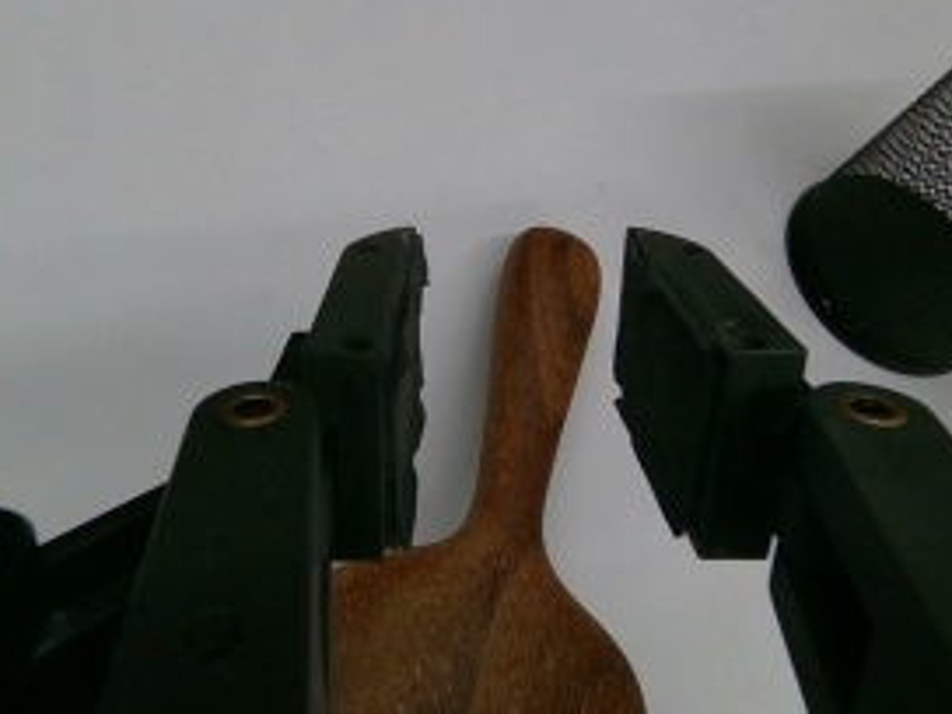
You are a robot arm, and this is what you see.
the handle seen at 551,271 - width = 0.022 m
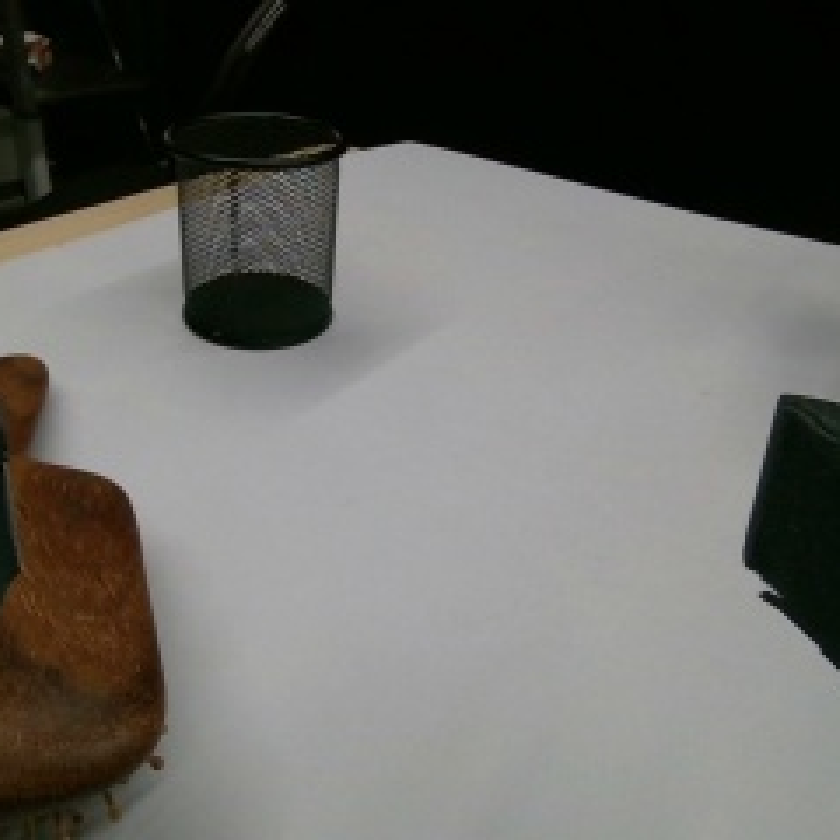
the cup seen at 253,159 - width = 0.074 m
